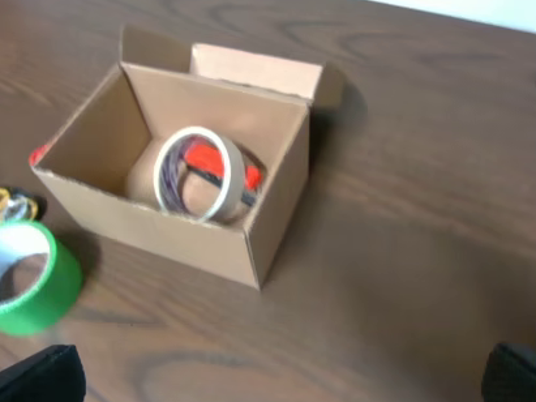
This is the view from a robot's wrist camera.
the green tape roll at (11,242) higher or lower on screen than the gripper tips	Higher
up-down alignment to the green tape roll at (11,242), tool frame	Down: 105 mm
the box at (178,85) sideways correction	Left: 99 mm
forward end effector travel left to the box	342 mm
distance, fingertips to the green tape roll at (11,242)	379 mm
